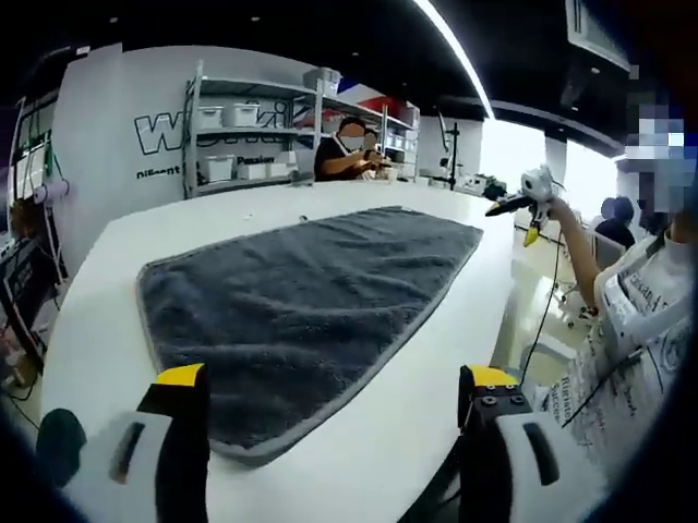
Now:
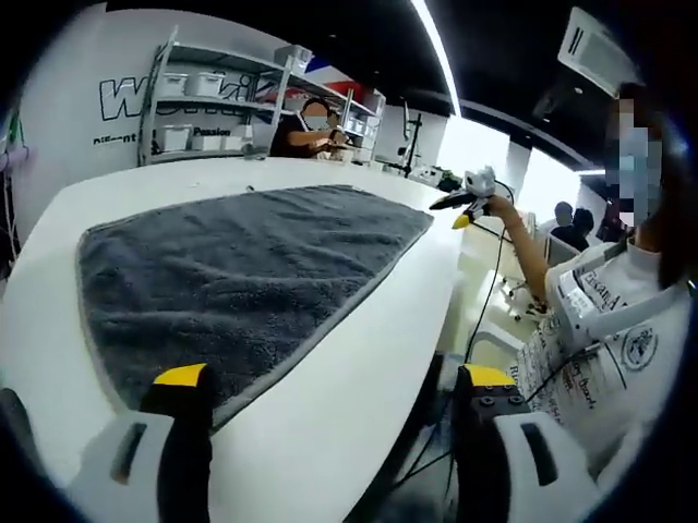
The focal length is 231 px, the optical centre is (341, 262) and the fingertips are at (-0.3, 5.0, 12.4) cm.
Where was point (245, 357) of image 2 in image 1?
[317, 385]
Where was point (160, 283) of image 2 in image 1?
[229, 318]
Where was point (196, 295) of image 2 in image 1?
[266, 329]
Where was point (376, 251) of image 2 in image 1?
[432, 274]
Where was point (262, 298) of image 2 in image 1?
[329, 329]
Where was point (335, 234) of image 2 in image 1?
[391, 261]
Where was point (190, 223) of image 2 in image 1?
[250, 258]
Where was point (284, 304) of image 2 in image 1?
[349, 334]
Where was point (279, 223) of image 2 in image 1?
[337, 253]
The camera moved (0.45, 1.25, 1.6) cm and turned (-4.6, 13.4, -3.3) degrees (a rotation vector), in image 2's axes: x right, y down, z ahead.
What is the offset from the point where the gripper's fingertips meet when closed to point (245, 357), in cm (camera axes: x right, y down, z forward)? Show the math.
Match in image 1: (317, 385)
Lens distortion: too large to triangulate
Estimated depth ≈ 12.8 cm
Right of the camera ≈ -6.0 cm
Down from the camera ≈ 6.0 cm
Offset = (right, down, depth) - fingertips = (-6.0, 6.0, 12.8) - (-0.3, 5.0, 12.4) = (-5.7, 1.0, 0.4) cm
Between the fingers? no
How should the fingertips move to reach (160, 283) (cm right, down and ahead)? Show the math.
Match in image 1: (229, 318)
Lens distortion: too large to triangulate
Estimated depth ≈ 15.3 cm
Right of the camera ≈ -15.5 cm
Down from the camera ≈ 1.8 cm
Offset = (right, down, depth) - fingertips = (-15.5, 1.8, 15.3) - (-0.3, 5.0, 12.4) = (-15.2, -3.2, 2.9) cm
Between the fingers? no
